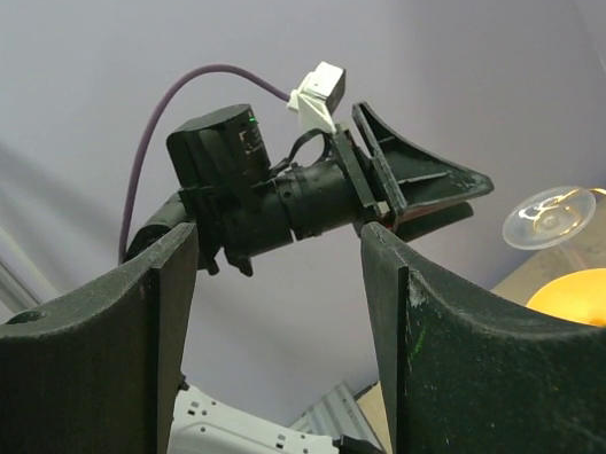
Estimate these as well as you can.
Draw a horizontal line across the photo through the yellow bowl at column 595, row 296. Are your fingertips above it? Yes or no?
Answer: Yes.
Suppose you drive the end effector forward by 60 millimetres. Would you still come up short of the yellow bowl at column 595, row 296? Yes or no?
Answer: No
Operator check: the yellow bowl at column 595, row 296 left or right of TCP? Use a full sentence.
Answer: With the gripper as reference, the yellow bowl at column 595, row 296 sits to the right.
